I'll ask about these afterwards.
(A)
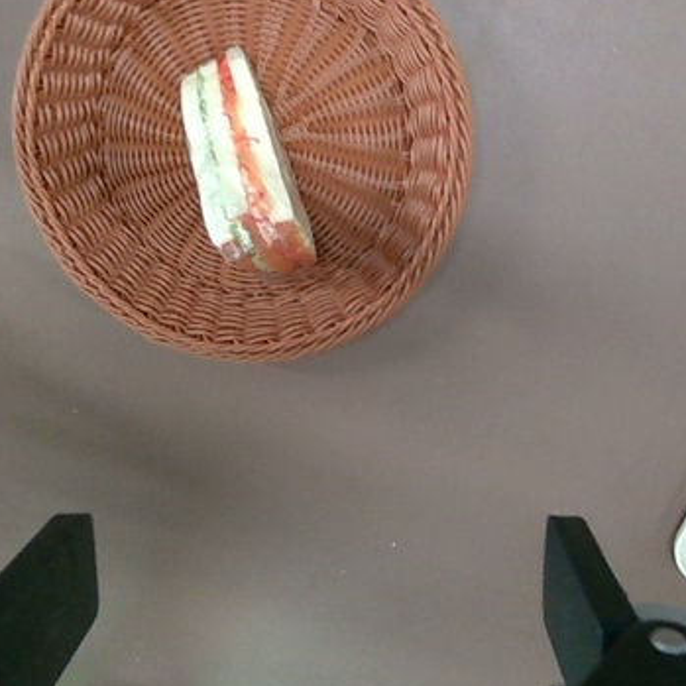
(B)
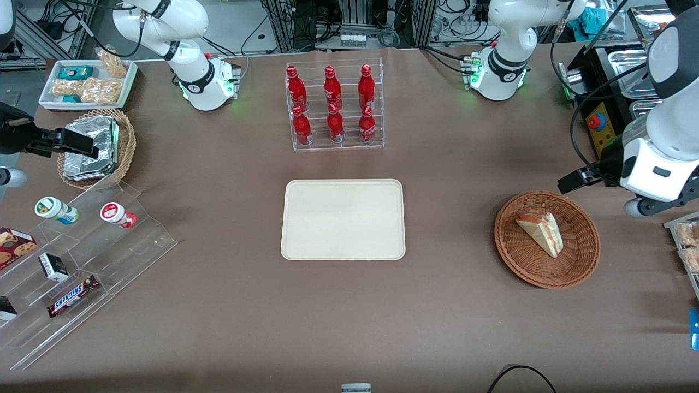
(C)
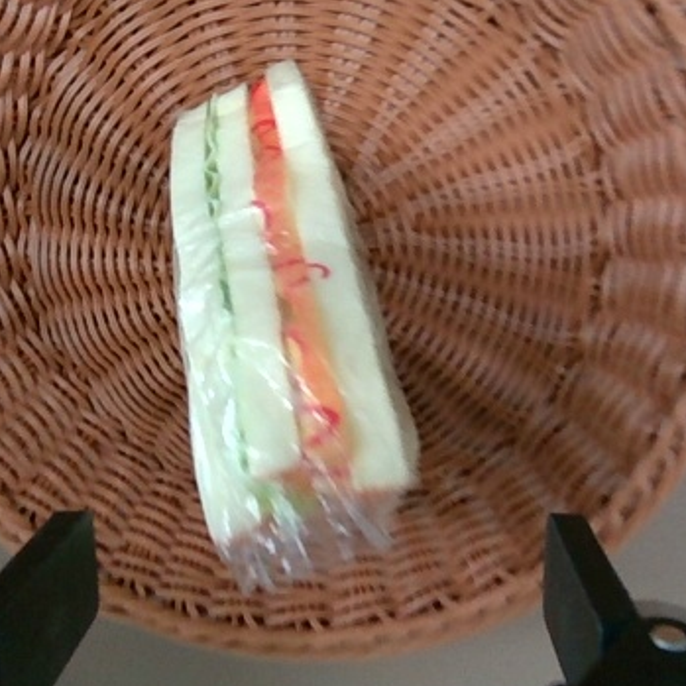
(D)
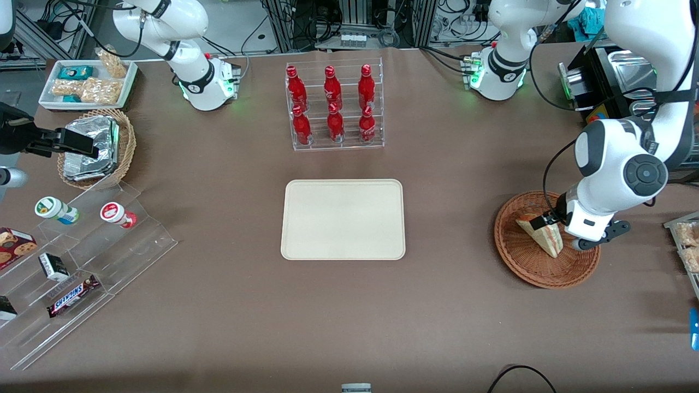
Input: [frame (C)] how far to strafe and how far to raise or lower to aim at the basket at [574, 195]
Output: 8.2 cm right, then 6.4 cm up
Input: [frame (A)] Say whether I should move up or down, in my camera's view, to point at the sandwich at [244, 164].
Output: Up
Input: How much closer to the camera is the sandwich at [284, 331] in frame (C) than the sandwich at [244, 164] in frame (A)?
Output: 24.9 cm
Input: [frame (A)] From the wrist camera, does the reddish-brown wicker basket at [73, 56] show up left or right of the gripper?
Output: Left
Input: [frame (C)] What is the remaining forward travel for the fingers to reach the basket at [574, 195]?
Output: 12.2 cm
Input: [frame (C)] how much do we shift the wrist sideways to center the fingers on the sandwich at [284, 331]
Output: 1.4 cm left
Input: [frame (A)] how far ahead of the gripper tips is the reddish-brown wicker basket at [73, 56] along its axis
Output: 36.3 cm
